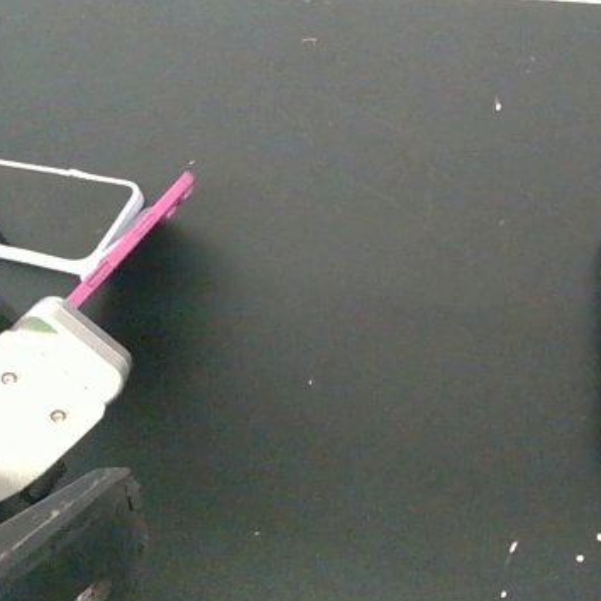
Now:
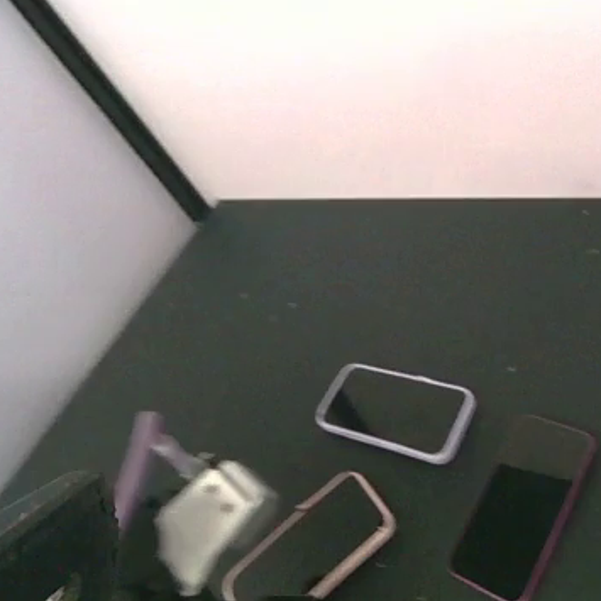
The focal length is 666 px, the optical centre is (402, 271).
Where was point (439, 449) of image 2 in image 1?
[88, 254]
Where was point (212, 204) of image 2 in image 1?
out of view
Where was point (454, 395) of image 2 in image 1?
[116, 191]
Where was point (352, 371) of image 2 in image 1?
out of view
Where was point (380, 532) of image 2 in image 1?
out of view
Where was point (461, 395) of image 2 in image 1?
[125, 190]
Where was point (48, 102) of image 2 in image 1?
out of view
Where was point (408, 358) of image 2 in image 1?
[60, 153]
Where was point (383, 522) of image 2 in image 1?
out of view
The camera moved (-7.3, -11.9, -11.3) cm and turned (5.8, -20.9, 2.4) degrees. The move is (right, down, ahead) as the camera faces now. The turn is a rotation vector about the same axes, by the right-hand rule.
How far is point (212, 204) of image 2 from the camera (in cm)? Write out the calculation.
Same point in image 1: out of view, so can't triangulate
Estimated depth ≈ 108.6 cm
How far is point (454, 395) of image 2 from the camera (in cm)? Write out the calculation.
Same point in image 1: (116, 191)
Lens distortion: small
Without the rotation = (116, 191) rotated by (-5.8, 20.9, -2.4) degrees = (374, 269)
Shift in y = 269 − 395 = -126 px
Pixels from centre = 269 − 271 = -2 px
Depth = (focal length × move down − pixels from centre × move ahead) / shift = (666 × (-11.9) − (-2) × (-11.3)) / (-126) = (-7925.4 − 22.6) / (-126) = -7948 / (-126) = 63.1 cm
